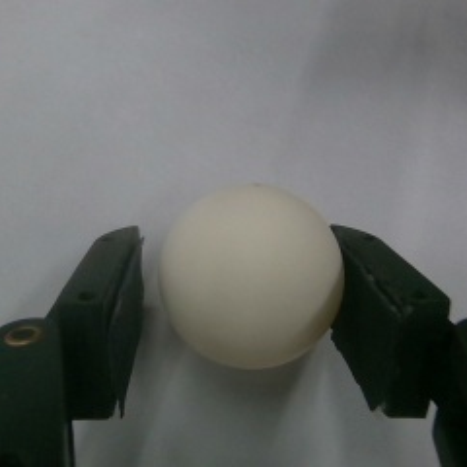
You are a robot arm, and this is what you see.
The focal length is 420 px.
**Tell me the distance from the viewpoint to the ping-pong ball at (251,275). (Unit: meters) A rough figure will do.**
0.07 m, roughly.

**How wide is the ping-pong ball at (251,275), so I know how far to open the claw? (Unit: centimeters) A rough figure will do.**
3 cm wide.

